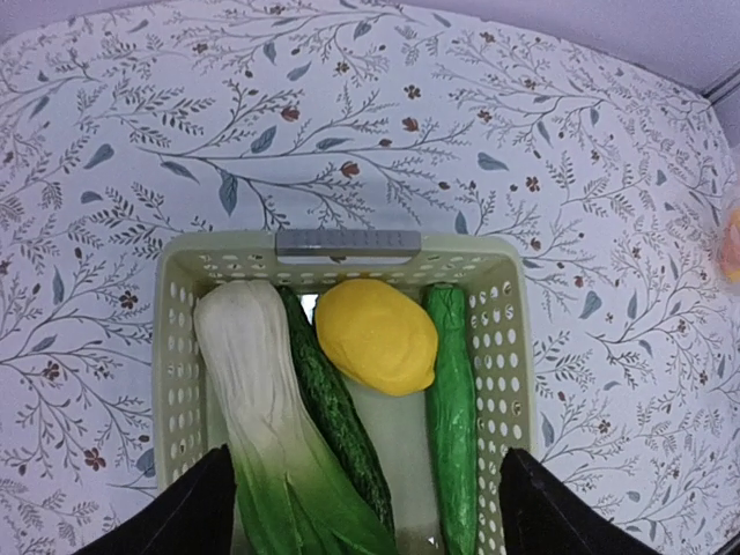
Prompt: How far do I shift left or right to line up with the yellow fruit located at column 376, row 334? Report lengths in cm.
Response: Best guess: 0.5 centimetres to the right.

Prompt: how far to the cucumber located at column 451, row 396 from the fingertips
Report lengths in cm.
Response: Something like 17.0 centimetres.

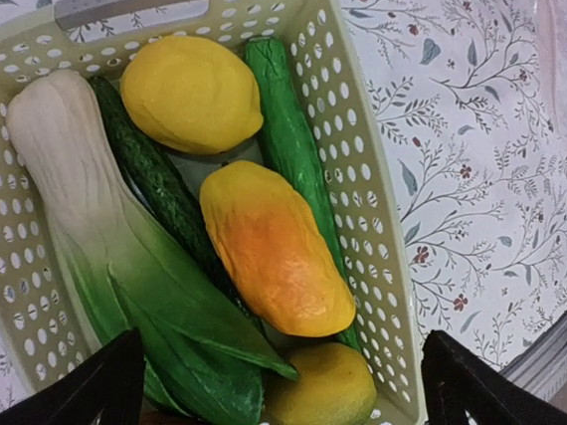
Prompt: How far do I shift left or right to line up with the cucumber located at column 286, row 141? Report lengths in cm.
Response: Best guess: 0.2 centimetres to the right.

Prompt: how far to the yellow-green fruit located at column 332, row 392 from the fingertips
Report lengths in cm.
Response: Something like 10.5 centimetres.

